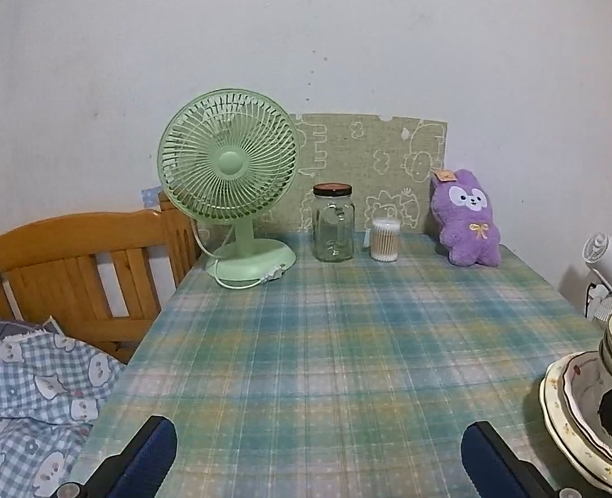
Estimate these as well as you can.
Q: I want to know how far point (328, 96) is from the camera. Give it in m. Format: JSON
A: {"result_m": 0.673}
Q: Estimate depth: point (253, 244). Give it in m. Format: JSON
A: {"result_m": 0.651}
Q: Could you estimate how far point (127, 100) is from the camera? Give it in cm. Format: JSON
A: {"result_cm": 65.6}
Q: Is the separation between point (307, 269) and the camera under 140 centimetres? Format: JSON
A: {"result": true}
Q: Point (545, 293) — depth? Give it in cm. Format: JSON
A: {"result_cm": 51.8}
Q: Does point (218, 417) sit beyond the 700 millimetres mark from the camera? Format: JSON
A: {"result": false}
